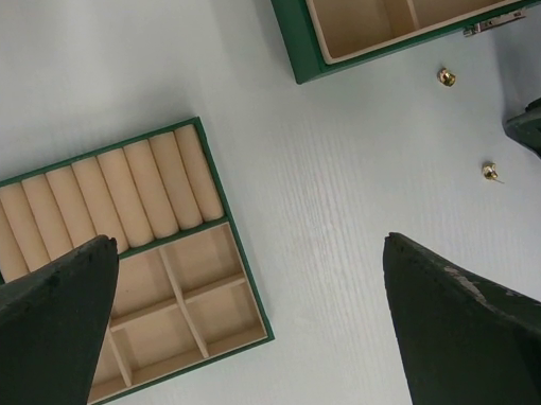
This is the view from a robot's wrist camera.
Q: If a spotlight crossed the photo starting at the left edge, would it light the gold stud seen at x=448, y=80 before or after lighting the centre?
A: after
Q: Relative to the gripper in the camera image, which side does the gold stud occupy, right or left?
A: right
